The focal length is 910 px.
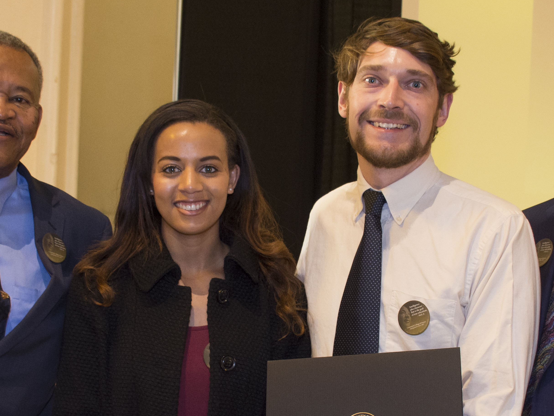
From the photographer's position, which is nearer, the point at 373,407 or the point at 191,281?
the point at 373,407

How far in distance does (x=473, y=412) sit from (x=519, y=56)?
3.12 m

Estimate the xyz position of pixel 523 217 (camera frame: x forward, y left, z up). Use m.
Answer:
(2.16, -0.58, -0.02)

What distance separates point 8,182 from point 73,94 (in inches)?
93.4

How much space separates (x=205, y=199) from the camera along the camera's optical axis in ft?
7.11

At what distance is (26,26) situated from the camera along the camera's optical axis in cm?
404

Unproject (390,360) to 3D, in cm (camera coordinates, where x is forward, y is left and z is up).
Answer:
(183, -23, -31)

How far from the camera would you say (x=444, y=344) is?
6.84ft

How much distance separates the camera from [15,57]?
241 cm

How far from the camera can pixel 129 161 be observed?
90.1 inches

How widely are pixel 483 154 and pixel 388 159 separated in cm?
261

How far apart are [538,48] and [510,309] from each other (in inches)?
118

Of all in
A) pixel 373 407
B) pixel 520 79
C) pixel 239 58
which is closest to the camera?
pixel 373 407

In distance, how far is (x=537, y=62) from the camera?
470cm

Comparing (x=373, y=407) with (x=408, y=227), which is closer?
(x=373, y=407)

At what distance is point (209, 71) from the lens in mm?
5561

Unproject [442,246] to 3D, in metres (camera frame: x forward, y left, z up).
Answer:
(2.14, -0.39, -0.09)

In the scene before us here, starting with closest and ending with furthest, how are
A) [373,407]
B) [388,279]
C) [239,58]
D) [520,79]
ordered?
[373,407] → [388,279] → [520,79] → [239,58]

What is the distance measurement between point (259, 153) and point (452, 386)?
3875 millimetres

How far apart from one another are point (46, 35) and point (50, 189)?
6.04 ft

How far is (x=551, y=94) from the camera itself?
4.70 meters

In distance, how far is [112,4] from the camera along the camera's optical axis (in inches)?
230

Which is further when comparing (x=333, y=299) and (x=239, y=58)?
(x=239, y=58)
